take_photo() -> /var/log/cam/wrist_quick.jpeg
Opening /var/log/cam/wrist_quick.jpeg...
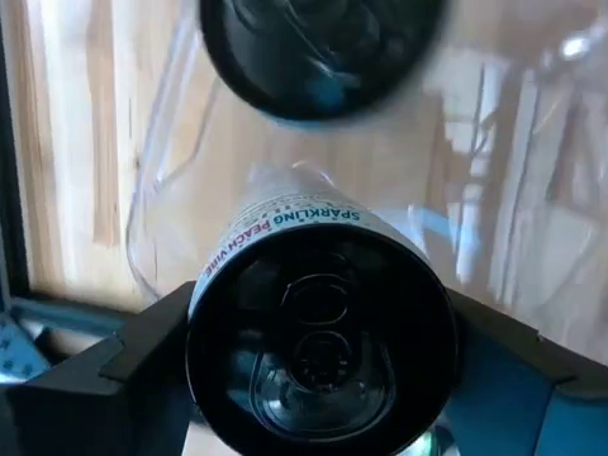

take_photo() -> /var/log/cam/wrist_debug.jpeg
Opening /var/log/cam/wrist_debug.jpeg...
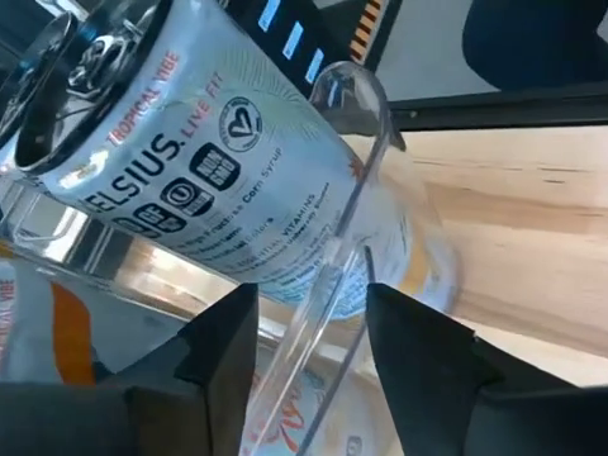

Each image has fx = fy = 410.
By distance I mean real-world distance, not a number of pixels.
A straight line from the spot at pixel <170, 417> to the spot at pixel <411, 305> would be 6.0 cm long.
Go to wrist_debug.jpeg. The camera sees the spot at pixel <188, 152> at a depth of 8.1 cm.
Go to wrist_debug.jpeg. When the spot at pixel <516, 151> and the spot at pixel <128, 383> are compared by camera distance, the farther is the spot at pixel <516, 151>.
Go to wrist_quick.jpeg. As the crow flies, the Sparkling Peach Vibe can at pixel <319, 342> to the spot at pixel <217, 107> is 21.4 cm.
